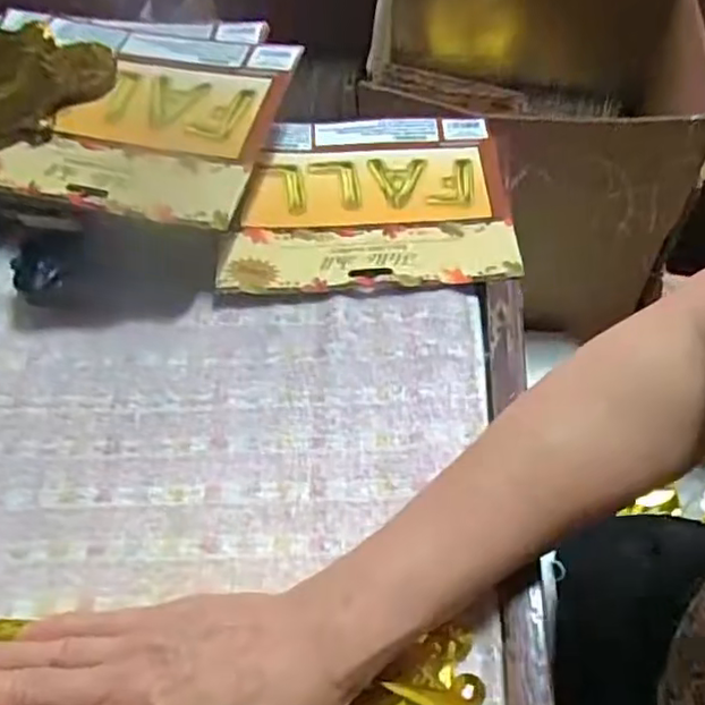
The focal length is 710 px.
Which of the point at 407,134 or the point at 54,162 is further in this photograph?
the point at 407,134

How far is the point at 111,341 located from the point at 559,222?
0.72 metres

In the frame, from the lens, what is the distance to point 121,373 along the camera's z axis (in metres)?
0.43

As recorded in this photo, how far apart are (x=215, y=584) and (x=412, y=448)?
0.12 meters

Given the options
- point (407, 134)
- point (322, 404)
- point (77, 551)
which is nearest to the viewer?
point (77, 551)

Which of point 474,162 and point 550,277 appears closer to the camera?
point 474,162

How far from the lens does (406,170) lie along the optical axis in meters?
0.51

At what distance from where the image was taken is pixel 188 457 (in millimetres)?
398

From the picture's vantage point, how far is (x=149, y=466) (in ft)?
1.30

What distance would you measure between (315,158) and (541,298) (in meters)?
0.69

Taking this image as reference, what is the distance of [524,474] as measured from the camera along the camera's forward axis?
297 mm

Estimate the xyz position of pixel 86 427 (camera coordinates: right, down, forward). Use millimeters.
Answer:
(-149, 43, 412)

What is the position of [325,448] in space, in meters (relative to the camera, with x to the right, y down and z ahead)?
(-0.014, 0.054, 0.395)

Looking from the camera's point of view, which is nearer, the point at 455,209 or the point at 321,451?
the point at 321,451

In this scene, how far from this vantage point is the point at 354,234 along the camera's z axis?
0.48m

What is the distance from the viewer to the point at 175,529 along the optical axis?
37.3 cm

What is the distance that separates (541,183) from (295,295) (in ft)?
1.87

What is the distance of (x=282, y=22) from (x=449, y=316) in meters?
1.11

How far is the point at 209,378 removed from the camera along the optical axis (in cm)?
42.6

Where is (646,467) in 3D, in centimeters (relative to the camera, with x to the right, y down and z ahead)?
(12.8, 5.0, 29.7)

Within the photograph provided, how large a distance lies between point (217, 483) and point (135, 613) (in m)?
0.08

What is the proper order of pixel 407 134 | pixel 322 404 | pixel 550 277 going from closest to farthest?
1. pixel 322 404
2. pixel 407 134
3. pixel 550 277

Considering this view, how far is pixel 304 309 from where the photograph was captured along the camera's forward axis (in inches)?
17.76
